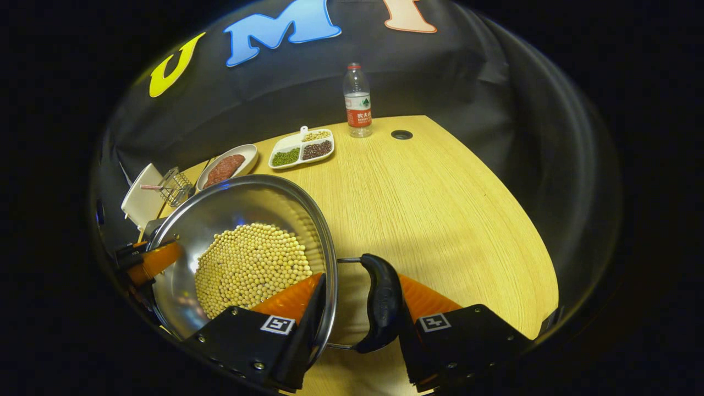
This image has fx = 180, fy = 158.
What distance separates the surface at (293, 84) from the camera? around 38cm
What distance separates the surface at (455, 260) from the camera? around 18cm
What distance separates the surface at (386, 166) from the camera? around 32cm
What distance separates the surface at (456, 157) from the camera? around 32cm
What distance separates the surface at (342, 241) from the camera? around 23cm
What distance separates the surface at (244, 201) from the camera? around 20cm
